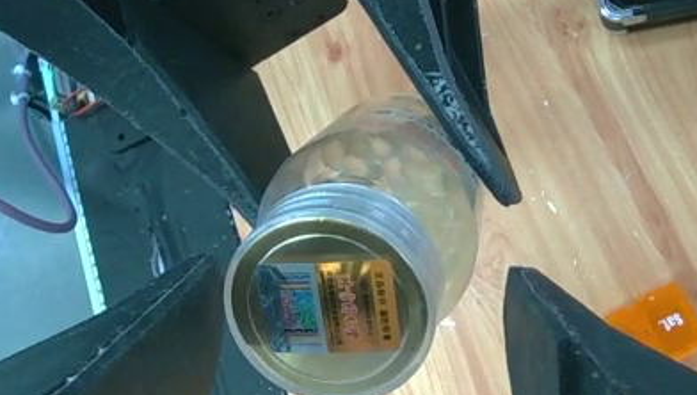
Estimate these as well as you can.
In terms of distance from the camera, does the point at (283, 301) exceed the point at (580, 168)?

No.

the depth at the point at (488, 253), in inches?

~19.4 inches.

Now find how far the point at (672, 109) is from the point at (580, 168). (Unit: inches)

~2.7 inches.

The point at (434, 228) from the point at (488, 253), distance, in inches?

~13.7 inches.

